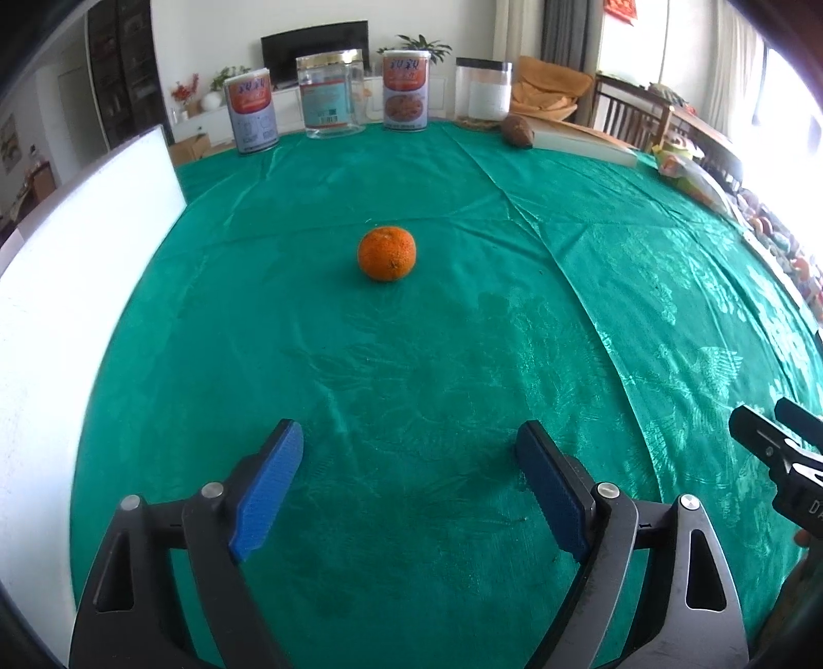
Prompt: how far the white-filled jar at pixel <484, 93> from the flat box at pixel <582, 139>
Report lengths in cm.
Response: It comes to 15.2 cm.

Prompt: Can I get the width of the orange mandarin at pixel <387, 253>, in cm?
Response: Around 3.2 cm, I'd say.

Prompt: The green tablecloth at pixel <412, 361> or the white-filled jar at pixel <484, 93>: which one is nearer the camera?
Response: The green tablecloth is closer to the camera.

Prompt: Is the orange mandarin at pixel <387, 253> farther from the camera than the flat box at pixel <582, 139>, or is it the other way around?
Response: The flat box is deeper.

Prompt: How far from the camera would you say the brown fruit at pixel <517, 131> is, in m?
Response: Around 0.317 m.

